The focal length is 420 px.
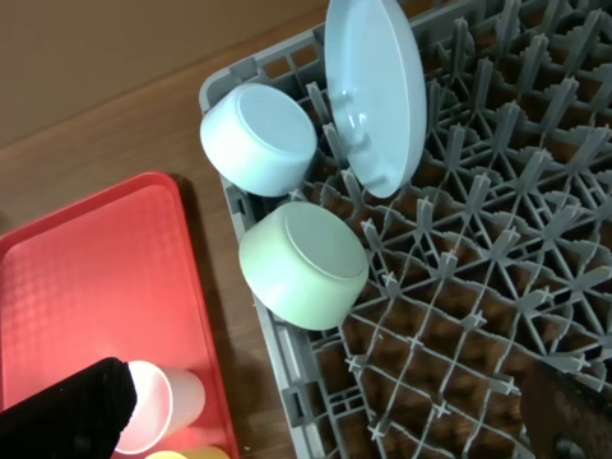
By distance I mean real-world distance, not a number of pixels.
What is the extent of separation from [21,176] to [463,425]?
663 mm

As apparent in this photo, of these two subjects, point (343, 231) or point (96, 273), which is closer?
point (343, 231)

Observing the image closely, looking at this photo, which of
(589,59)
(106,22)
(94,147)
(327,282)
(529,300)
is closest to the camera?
(327,282)

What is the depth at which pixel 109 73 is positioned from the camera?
57.6 cm

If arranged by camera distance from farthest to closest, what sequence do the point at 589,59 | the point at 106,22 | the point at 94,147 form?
the point at 94,147, the point at 106,22, the point at 589,59

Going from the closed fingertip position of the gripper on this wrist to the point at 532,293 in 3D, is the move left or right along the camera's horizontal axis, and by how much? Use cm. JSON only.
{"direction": "right", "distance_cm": 19.3}

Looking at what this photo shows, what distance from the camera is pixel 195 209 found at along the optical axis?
1.704 feet

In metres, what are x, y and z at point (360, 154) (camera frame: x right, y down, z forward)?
(0.058, -0.079, 0.437)

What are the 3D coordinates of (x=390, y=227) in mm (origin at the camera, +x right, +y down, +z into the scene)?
(90, -2, 435)

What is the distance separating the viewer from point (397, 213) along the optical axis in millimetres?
422

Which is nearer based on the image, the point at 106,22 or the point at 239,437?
the point at 239,437

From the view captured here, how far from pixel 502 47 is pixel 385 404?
38.9cm

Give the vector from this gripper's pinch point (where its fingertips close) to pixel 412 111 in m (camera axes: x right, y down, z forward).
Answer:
(0.070, -0.117, 0.189)

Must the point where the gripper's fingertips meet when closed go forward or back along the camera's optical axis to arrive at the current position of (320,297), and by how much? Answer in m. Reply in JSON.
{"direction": "forward", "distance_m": 0.230}

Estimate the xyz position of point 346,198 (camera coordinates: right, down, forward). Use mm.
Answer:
(44, -34, 450)

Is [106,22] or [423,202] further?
[106,22]

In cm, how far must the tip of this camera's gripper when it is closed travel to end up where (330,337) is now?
32.8

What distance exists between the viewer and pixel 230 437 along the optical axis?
420mm

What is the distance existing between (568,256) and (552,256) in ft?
0.046

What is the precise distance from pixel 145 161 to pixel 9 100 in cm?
20.7

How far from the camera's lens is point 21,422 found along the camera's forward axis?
0.065 meters

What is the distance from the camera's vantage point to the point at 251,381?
439 mm

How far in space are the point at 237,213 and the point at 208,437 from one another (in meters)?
0.239

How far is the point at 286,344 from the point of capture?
0.356 m

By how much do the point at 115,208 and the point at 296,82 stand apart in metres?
0.287

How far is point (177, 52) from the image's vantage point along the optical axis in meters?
0.574

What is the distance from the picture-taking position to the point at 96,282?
0.525m
